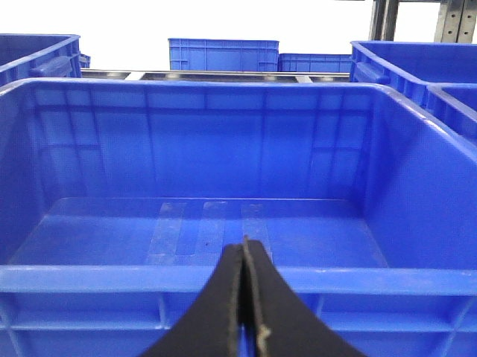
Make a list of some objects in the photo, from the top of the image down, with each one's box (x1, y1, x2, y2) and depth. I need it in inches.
- blue plastic bin: [0, 34, 81, 86], 27.2 in
- blue plastic bin: [168, 39, 279, 71], 46.7 in
- blue plastic bin: [350, 41, 477, 106], 27.2 in
- blue plastic bin: [278, 54, 351, 73], 53.9 in
- blue plastic bin: [0, 79, 477, 357], 18.7 in
- blue plastic bin: [426, 84, 477, 144], 14.3 in

